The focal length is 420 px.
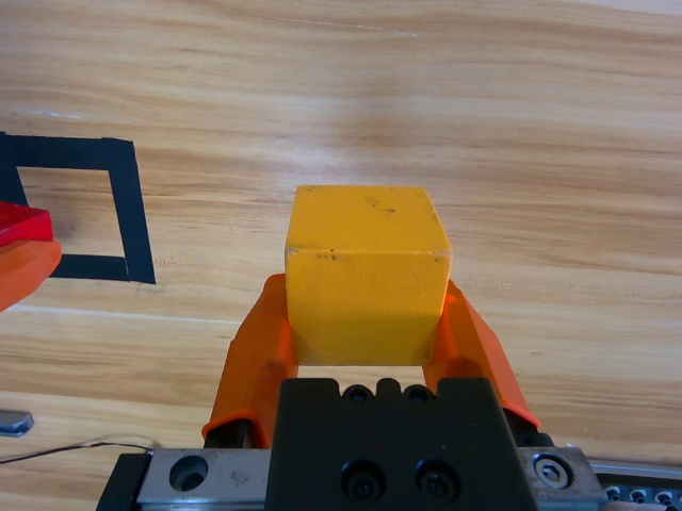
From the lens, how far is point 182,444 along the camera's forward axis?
379mm

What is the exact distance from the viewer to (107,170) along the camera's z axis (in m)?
0.27

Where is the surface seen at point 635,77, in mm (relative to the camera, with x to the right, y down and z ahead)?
(161, -102, 225)

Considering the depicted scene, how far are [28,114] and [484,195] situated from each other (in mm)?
287

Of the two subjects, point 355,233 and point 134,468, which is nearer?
point 134,468

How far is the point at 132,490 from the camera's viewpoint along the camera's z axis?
7.4 cm

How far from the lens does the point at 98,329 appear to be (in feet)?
1.07

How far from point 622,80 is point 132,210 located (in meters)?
0.31

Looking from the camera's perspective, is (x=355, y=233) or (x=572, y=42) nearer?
(x=355, y=233)

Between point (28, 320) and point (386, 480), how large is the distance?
36.5 cm

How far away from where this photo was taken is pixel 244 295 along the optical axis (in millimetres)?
304

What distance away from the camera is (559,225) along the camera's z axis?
0.27 metres

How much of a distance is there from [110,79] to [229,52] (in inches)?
2.93

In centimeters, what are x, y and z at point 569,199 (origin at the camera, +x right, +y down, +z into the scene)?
(14.2, -4.0, 25.8)

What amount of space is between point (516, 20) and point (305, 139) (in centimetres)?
13.0

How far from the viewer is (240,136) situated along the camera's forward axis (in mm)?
253

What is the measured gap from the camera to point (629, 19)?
0.701 feet

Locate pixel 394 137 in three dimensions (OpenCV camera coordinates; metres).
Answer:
(0.032, -0.075, 0.248)

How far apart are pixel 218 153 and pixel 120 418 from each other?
0.26m

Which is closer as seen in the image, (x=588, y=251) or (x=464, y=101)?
(x=464, y=101)

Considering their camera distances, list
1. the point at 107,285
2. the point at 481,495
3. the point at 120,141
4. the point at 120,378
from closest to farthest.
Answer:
the point at 481,495 → the point at 120,141 → the point at 107,285 → the point at 120,378

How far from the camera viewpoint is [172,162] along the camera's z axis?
26.3 cm

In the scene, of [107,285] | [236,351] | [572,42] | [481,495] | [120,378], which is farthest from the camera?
[120,378]
